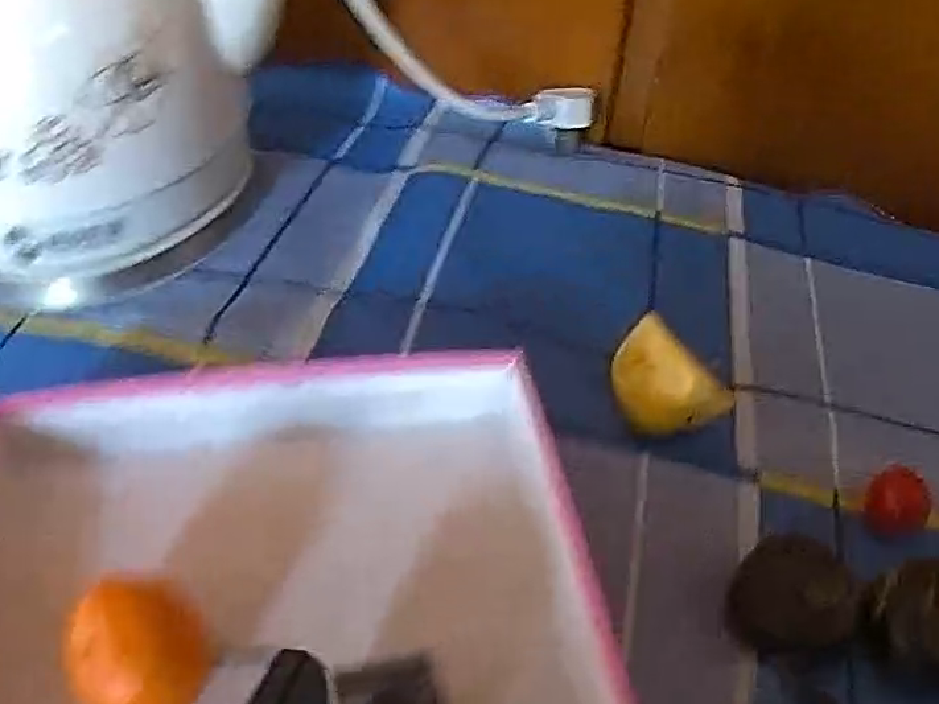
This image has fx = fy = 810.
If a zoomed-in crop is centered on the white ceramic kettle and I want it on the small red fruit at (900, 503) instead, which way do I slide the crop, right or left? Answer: right
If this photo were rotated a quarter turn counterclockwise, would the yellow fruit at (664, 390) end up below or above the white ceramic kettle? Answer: above
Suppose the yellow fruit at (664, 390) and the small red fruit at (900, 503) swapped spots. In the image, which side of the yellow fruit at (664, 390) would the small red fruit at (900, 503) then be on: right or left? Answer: left
